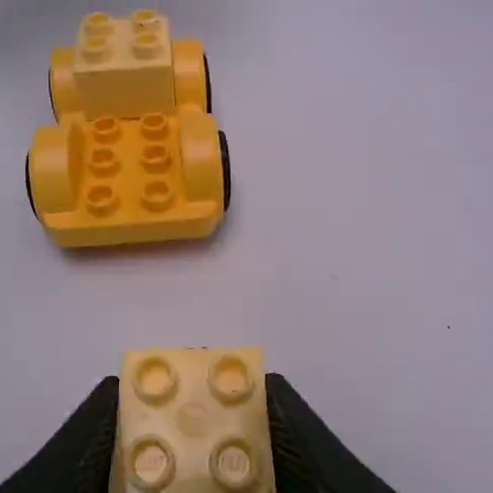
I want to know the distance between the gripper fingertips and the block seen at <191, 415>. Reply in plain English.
From the end effector fingertips to the block seen at <191, 415> it is 13 millimetres.
